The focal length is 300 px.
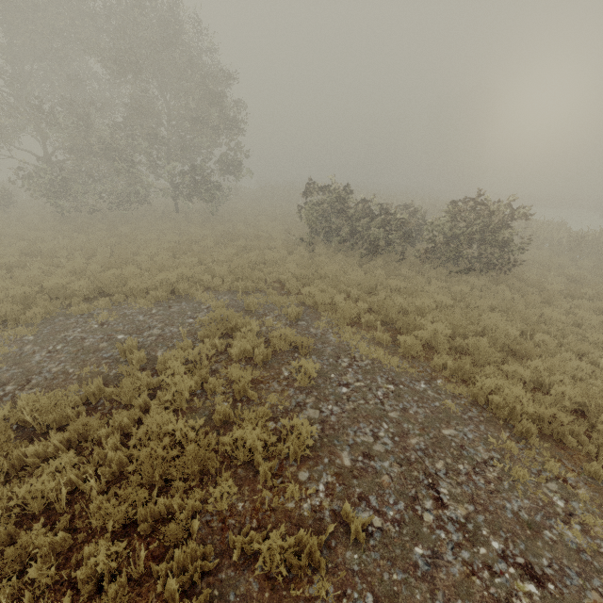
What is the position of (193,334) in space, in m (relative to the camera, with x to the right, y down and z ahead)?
(-2.92, 0.91, 8.16)

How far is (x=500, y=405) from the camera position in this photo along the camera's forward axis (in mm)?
6020

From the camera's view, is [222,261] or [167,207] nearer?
[222,261]

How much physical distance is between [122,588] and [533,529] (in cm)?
517

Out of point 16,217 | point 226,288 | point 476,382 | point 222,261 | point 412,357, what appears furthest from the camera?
point 16,217

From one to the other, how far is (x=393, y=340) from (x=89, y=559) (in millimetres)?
7295

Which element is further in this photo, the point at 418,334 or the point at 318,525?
the point at 418,334

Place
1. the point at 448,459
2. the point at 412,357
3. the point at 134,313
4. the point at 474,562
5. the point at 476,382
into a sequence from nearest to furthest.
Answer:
the point at 474,562, the point at 448,459, the point at 476,382, the point at 412,357, the point at 134,313

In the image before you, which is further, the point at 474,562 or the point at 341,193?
the point at 341,193

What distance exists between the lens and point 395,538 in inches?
155

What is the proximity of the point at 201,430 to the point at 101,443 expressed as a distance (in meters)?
1.67

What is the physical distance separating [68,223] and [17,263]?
27.5ft

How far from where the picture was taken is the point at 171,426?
4.69 m

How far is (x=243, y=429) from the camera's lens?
16.1 ft

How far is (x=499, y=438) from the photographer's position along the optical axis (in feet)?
18.0

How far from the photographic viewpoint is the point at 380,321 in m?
9.04

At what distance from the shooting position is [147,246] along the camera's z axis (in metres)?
13.4

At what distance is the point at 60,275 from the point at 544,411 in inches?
542

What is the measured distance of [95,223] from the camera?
1834cm

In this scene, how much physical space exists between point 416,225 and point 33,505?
57.2 feet

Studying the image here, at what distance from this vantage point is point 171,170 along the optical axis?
18469mm

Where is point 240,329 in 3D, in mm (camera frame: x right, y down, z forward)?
(-1562, 714, 7750)
